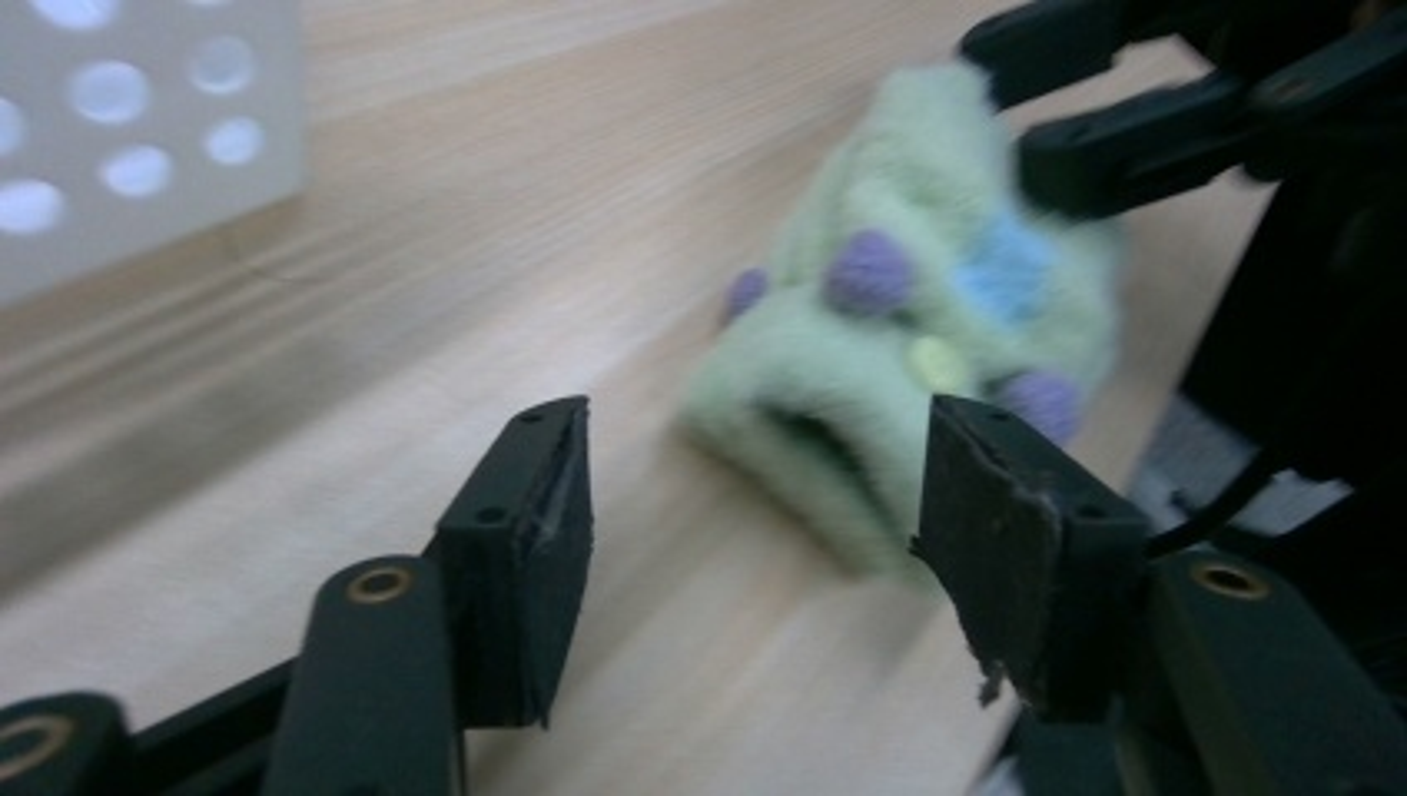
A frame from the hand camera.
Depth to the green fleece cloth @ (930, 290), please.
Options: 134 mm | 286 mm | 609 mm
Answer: 134 mm
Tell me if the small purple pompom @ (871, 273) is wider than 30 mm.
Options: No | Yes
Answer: No
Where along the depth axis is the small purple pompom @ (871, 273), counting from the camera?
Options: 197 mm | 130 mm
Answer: 130 mm
